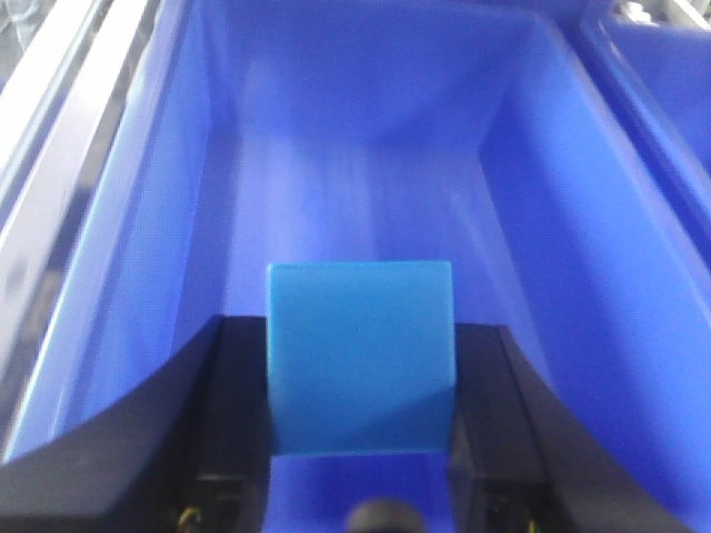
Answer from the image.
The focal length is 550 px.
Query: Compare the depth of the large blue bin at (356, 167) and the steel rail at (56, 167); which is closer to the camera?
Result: the steel rail
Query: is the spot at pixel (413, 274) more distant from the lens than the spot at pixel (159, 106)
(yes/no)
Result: no
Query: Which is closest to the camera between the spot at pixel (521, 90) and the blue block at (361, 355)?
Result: the blue block at (361, 355)
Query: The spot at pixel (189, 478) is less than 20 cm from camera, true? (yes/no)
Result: yes
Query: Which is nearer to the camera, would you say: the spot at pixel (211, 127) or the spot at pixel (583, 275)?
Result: the spot at pixel (583, 275)
